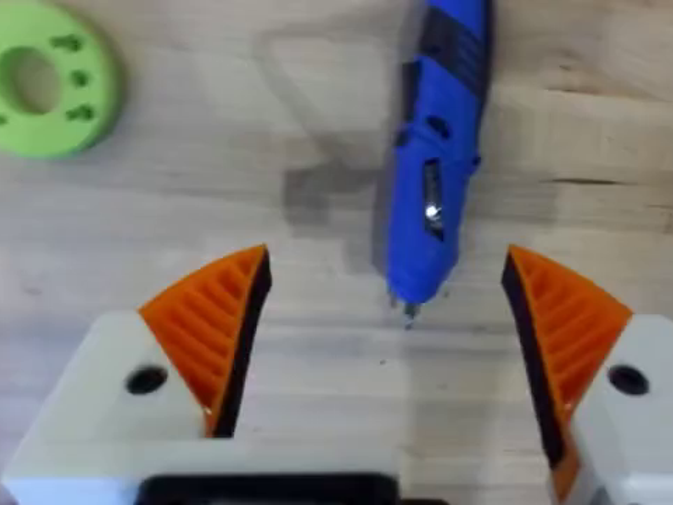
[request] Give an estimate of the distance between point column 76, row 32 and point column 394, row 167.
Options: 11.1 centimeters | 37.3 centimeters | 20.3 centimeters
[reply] 20.3 centimeters
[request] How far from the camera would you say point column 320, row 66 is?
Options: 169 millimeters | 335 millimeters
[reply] 335 millimeters
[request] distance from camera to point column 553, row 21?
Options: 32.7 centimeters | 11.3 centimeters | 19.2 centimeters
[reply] 32.7 centimeters
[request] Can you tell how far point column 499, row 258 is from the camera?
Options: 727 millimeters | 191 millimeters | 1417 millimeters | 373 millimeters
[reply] 373 millimeters
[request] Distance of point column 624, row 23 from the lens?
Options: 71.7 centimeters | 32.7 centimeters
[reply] 32.7 centimeters
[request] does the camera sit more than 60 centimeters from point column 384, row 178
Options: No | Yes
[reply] No
